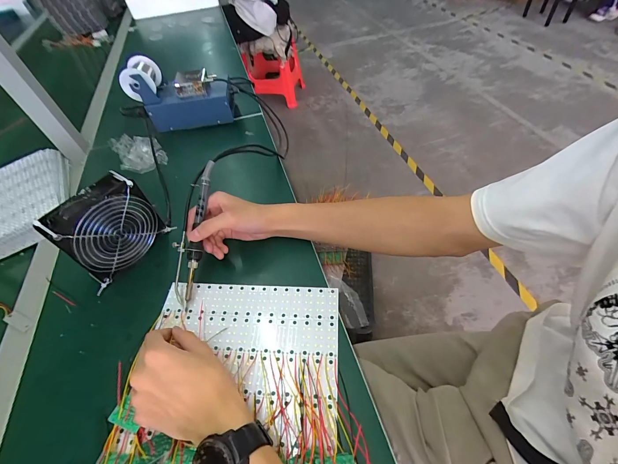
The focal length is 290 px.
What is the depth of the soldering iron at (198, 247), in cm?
41.5
